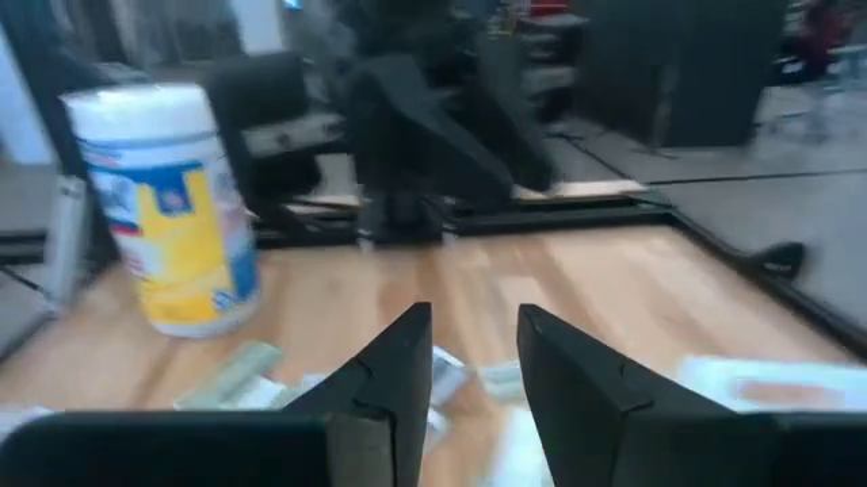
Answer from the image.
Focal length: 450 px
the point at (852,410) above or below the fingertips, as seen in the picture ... Below
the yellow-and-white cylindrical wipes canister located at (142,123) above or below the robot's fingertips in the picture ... Above
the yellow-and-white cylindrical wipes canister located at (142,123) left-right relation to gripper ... Left
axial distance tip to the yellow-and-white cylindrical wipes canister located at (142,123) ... 22 centimetres
